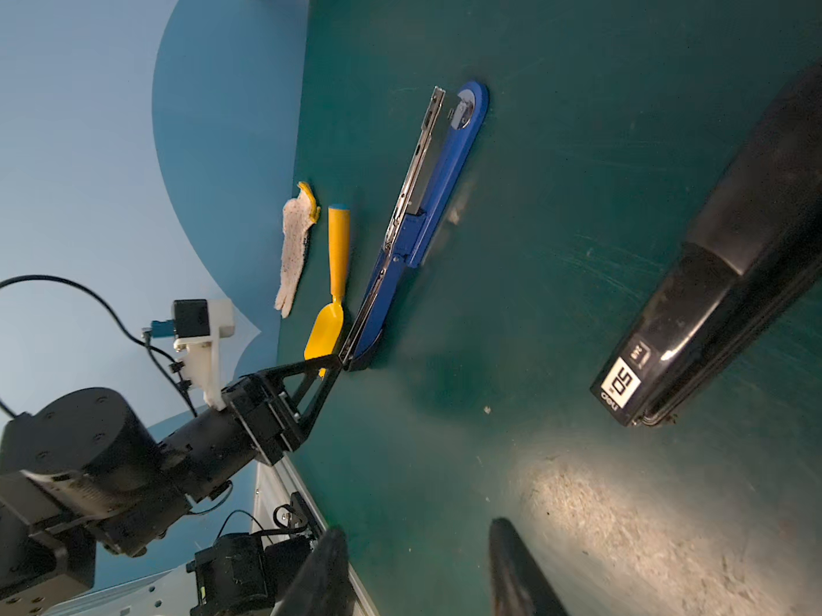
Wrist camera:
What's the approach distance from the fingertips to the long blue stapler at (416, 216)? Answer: roughly 11.0 inches
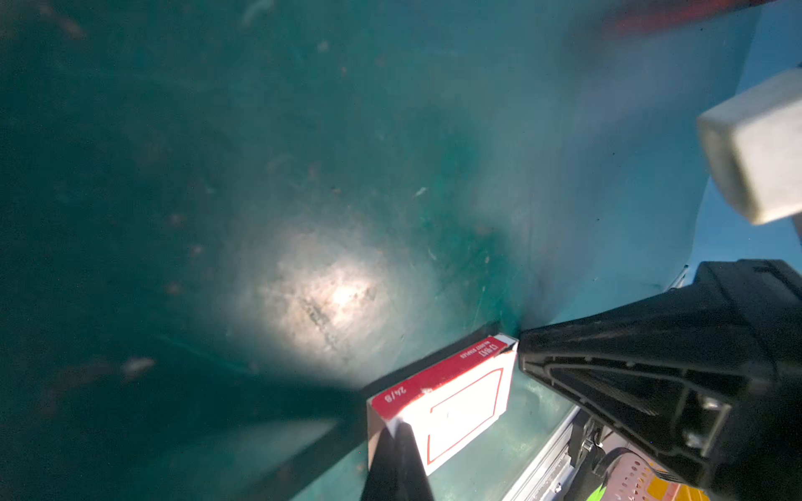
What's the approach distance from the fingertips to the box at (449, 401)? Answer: roughly 0.5 inches
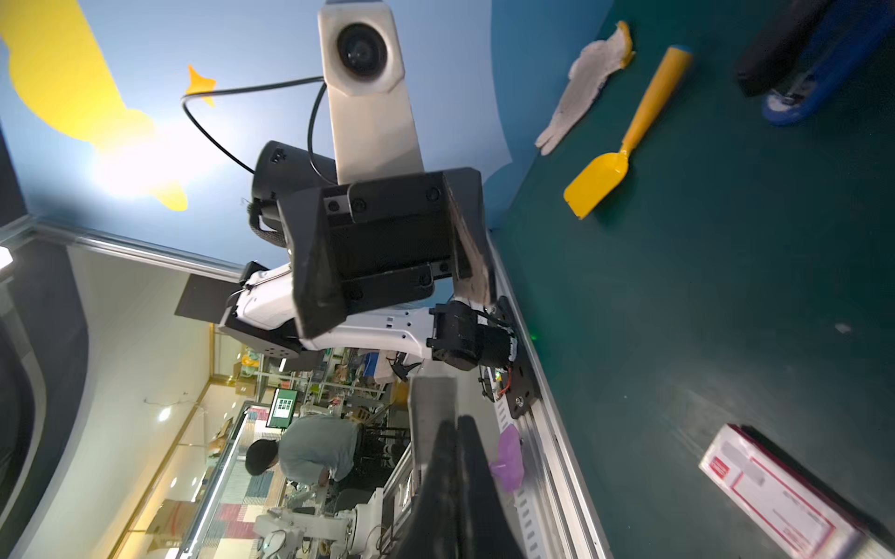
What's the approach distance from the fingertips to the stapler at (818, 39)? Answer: roughly 7.5 inches
